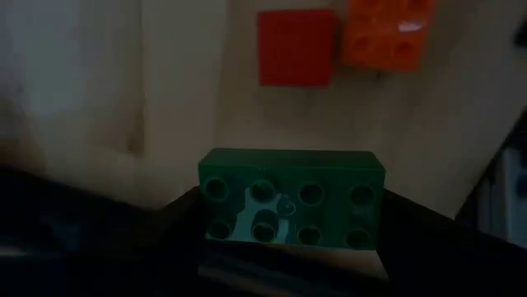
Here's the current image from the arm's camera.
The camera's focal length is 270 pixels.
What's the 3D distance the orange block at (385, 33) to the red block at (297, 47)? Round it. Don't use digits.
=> four centimetres
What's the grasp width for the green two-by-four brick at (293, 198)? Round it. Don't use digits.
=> three centimetres
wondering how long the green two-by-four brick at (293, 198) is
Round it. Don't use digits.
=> six centimetres
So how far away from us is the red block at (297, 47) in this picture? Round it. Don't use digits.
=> eleven centimetres
